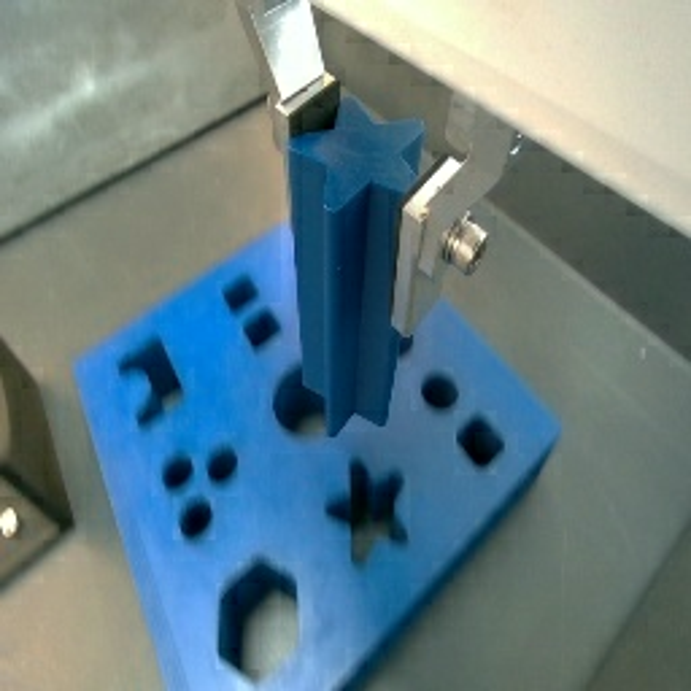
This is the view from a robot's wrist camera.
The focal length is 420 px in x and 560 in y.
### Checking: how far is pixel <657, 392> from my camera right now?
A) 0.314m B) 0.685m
A) 0.314m

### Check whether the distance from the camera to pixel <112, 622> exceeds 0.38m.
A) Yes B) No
B) No

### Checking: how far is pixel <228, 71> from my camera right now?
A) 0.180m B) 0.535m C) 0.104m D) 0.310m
B) 0.535m

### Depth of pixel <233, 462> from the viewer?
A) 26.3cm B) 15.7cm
A) 26.3cm

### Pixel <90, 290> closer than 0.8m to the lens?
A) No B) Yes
B) Yes

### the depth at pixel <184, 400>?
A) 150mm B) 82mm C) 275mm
C) 275mm

